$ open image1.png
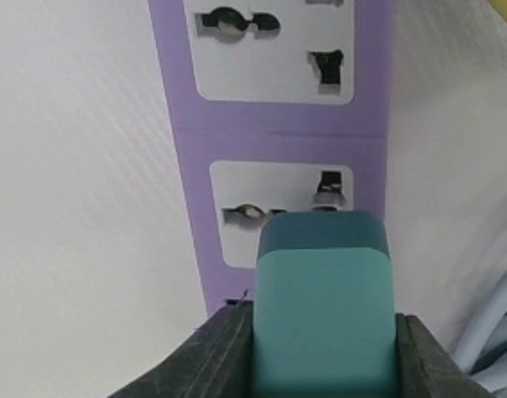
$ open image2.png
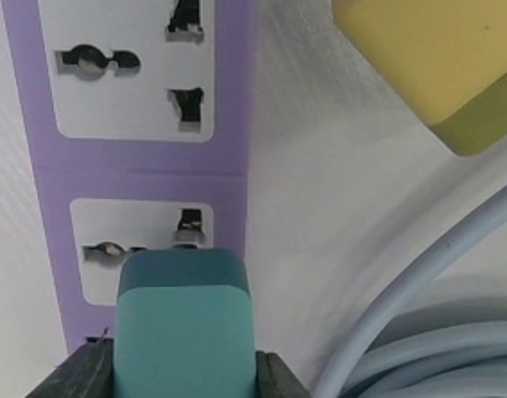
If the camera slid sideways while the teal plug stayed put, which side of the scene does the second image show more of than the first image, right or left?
Right.
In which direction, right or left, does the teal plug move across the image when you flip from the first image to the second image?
Left.
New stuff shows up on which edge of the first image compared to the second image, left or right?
Left.
